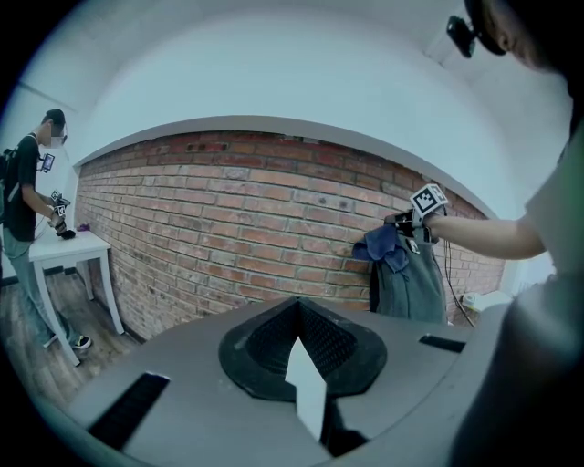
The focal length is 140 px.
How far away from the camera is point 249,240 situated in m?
0.513

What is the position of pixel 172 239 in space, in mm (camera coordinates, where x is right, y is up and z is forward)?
(-552, -35, 511)

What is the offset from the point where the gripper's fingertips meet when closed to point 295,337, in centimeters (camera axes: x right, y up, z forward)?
(-0.6, -3.6, -1.0)

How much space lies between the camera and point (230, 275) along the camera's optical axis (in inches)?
20.37

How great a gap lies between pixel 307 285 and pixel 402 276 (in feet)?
1.103

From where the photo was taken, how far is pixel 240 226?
51.2 cm

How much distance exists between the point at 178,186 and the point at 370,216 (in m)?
0.852

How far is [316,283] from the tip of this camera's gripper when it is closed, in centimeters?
44.7

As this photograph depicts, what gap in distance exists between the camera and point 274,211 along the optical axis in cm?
51.1

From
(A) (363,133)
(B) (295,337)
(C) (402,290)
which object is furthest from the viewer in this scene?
(A) (363,133)

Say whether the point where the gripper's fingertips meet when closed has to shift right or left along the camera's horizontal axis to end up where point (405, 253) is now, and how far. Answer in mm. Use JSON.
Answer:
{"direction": "right", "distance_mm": 347}

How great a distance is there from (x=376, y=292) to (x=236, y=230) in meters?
0.593

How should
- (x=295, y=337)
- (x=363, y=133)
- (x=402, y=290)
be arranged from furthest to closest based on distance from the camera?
(x=363, y=133), (x=402, y=290), (x=295, y=337)

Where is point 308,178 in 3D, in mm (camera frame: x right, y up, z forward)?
(60, 207, 507)

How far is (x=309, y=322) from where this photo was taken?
89 millimetres

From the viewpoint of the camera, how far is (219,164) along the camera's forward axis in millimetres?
502

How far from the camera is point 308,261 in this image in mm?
518

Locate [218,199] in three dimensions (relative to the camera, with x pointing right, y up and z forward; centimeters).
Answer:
(-30.2, 13.2, 50.8)

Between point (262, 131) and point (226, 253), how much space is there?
0.525m

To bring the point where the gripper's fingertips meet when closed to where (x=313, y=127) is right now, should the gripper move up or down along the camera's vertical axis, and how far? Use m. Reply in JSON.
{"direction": "up", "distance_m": 0.403}

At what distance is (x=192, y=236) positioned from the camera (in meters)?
0.511

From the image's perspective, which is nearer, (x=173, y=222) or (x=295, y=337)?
(x=295, y=337)

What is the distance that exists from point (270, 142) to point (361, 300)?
774 millimetres

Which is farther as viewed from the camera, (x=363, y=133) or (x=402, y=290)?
(x=363, y=133)

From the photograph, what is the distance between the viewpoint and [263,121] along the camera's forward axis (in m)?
0.391

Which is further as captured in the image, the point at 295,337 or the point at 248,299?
the point at 248,299

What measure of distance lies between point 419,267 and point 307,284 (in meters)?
0.402
